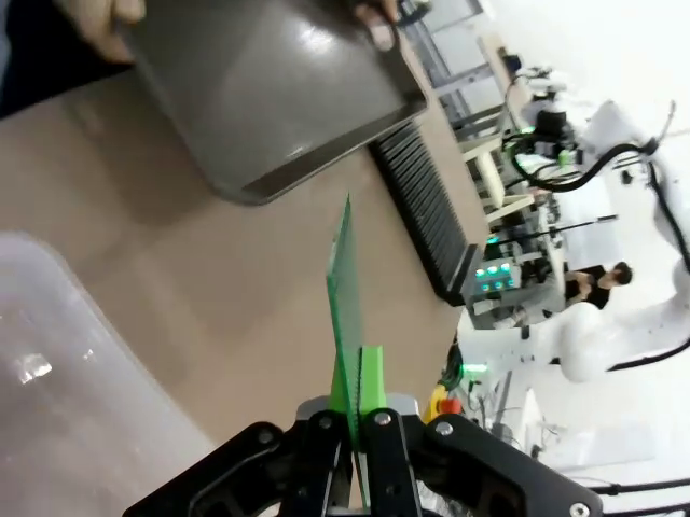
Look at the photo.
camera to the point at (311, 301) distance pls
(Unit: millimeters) Somewhere near 434 mm.
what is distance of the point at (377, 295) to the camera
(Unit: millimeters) I'd say 540 mm.
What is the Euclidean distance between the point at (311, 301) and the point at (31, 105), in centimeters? They're about 34.4 cm apart.
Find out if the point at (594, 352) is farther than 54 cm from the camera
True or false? True.
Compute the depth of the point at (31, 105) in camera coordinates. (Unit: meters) Its depth is about 0.215 m.
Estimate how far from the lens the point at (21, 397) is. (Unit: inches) The depth is 7.2 in.
